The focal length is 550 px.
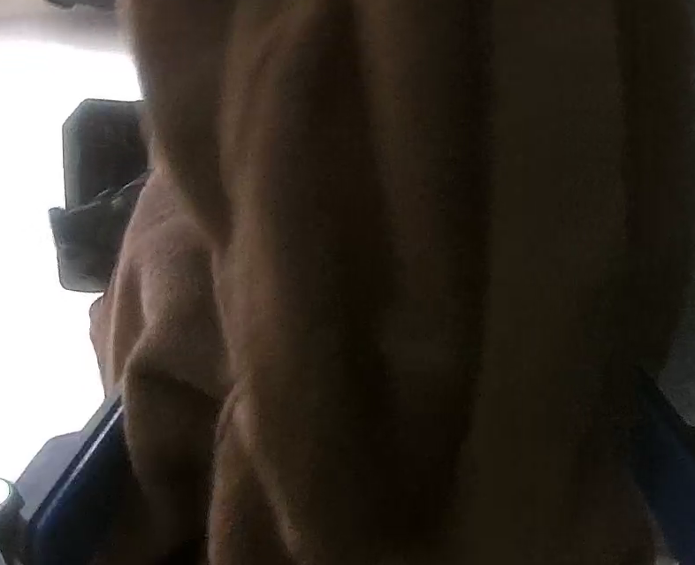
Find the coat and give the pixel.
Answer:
(408, 131)

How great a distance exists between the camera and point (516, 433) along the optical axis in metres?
0.093

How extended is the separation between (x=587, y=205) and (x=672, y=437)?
0.046 meters

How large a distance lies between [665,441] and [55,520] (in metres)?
0.108

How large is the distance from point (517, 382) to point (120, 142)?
297 mm

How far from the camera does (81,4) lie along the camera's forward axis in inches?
85.07

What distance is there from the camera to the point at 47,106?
5.771 feet

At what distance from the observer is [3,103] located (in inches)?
67.03

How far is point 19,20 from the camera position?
2.005 metres

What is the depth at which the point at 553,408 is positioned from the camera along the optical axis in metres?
0.091

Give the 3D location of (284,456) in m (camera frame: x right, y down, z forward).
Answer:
(-0.011, 0.030, 0.089)

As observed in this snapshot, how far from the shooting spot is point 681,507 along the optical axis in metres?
0.078

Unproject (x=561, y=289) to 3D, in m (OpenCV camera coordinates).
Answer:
(0.036, 0.002, 0.086)

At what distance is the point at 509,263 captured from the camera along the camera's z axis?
0.283 feet
